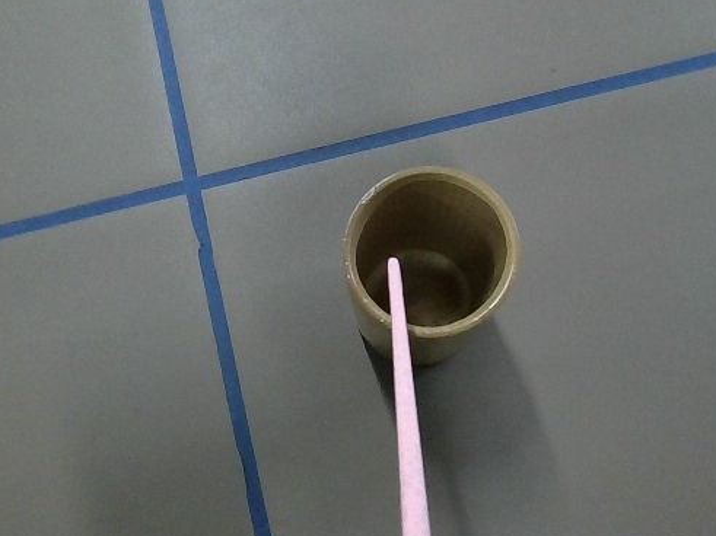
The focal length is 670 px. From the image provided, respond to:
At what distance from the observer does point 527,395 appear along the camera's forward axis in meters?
0.423

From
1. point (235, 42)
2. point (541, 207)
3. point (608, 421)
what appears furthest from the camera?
point (235, 42)

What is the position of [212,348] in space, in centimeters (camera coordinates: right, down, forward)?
(-9.4, 5.2, 43.6)

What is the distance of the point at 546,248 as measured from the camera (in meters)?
0.443

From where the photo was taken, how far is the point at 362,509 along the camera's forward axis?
0.412 meters

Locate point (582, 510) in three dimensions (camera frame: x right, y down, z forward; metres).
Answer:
(0.137, 0.148, 0.407)

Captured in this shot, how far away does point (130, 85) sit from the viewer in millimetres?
478

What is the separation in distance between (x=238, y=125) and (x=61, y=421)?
0.744ft

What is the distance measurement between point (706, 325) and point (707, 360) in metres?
0.022

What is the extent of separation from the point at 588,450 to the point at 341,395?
0.515 ft

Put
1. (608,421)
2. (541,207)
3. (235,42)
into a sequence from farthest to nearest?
(235,42), (541,207), (608,421)

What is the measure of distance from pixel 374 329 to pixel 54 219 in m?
0.249

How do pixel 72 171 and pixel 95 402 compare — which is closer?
pixel 95 402

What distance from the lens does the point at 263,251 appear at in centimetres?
44.9

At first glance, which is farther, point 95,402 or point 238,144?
point 238,144

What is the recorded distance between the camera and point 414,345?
0.332m

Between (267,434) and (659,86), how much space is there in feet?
1.159

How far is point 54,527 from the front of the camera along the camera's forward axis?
415 mm

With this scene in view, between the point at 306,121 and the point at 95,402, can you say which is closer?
the point at 95,402

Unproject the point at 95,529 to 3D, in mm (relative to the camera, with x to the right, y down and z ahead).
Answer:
(-162, 162, 414)

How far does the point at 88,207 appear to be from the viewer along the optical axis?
460 mm

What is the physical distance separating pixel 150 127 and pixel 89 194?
6.2 cm

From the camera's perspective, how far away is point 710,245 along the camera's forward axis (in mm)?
440
